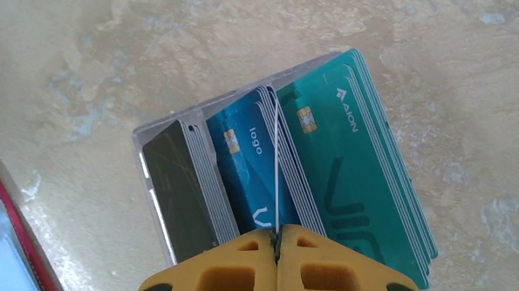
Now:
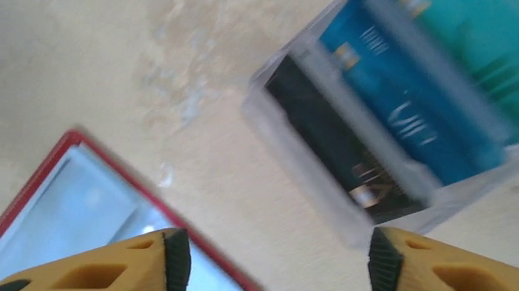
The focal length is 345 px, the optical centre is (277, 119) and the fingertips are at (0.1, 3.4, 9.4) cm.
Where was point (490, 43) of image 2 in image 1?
[352, 188]
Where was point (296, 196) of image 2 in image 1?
[154, 250]
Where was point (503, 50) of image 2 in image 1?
[359, 200]
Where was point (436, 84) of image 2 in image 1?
[293, 204]
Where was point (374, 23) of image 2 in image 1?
[261, 125]
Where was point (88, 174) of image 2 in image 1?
out of view
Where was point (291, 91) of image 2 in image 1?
[166, 159]
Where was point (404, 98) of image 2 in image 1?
[265, 203]
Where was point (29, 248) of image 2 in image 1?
out of view
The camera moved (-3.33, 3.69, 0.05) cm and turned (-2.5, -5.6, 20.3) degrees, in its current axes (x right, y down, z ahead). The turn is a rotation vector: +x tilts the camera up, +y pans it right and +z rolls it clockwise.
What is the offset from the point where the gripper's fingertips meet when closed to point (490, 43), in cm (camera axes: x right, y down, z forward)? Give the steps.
In image 1: (352, 188)
Lens distortion: small
Corrected for the turn = (352, 188) rotated by (2.5, 5.6, -20.3) degrees = (404, 138)
Shift in y = 138 − 43 = 95 px
Pixels from centre = 138 − 119 = 19 px
Depth = (focal length × move down − pixels from centre × move ahead) / shift = (345 × 3.69 − 19 × 0.05) / 95 = (1273.05 − 0.95) / 95 = 1272.1 / 95 = 13.4 cm
Right of the camera = (x − centre x) × depth / focal length = (490 − 277) × 13.4 / 345 = 8.3 cm
Down from the camera = (y − centre y) × depth / focal length = (43 − 119) × 13.4 / 345 = -3.0 cm
From the fingertips = (right, down, depth) − fingertips = (8.3, -3.0, 13.4) − (0.1, 3.4, 9.4) = (8.2, -6.4, 4.0) cm
Would the fingertips close on that exact spot? no
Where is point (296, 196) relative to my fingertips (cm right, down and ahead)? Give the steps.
In image 1: (154, 250)
Lens distortion: small
Corrected for the turn = (154, 250) rotated by (2.5, 5.6, -20.3) degrees = (240, 258)
Shift in y = 258 − 196 = 62 px
Pixels from centre = 258 − 119 = 139 px
Depth = (focal length × move down − pixels from centre × move ahead) / shift = (345 × 3.69 − 139 × 0.05) / 62 = (1273.05 − 6.95) / 62 = 1266.1 / 62 = 20.4 cm
Right of the camera = (x − centre x) × depth / focal length = (296 − 277) × 20.4 / 345 = 1.1 cm
Down from the camera = (y − centre y) × depth / focal length = (196 − 119) × 20.4 / 345 = 4.6 cm
From the fingertips = (right, down, depth) − fingertips = (1.1, 4.6, 20.4) − (0.1, 3.4, 9.4) = (1.0, 1.2, 11.0) cm
Would the fingertips close on that exact spot? no
